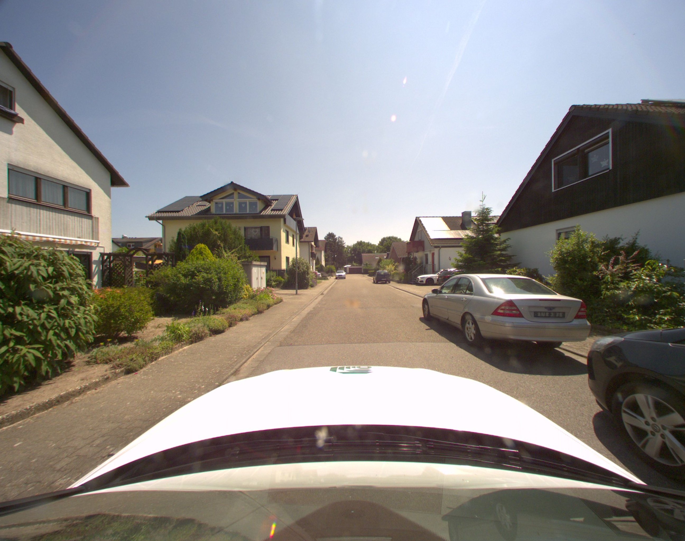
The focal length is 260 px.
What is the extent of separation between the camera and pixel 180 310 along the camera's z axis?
8.57 meters

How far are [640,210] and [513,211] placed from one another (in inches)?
225

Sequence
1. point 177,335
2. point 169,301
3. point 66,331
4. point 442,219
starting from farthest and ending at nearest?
point 442,219 → point 169,301 → point 177,335 → point 66,331

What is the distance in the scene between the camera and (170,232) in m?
24.2

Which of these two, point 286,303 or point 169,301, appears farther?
point 286,303

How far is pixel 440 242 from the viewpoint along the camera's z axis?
81.1ft

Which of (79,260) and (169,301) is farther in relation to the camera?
(169,301)

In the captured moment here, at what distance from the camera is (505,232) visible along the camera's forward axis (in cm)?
1396

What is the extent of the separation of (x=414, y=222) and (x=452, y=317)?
26.1 metres

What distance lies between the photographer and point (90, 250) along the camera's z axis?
11117 mm

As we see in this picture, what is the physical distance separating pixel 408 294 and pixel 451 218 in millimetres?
17761

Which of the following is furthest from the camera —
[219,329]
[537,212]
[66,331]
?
[537,212]

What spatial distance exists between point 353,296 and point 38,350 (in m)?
12.2

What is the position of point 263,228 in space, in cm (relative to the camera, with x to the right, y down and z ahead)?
(-795, -384, 2436)

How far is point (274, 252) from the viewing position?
24.3 meters

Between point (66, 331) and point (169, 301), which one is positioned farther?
point (169, 301)

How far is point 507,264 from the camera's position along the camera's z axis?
39.9ft

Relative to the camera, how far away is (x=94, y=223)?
1123 cm

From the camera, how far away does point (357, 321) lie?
7.42 metres

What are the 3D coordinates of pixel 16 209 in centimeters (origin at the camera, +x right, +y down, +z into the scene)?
(-1101, -195, 854)

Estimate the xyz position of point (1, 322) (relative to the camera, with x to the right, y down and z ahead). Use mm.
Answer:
(-3991, 604, 2956)

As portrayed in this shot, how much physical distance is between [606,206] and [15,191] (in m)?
20.0

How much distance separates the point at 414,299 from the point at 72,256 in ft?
39.3
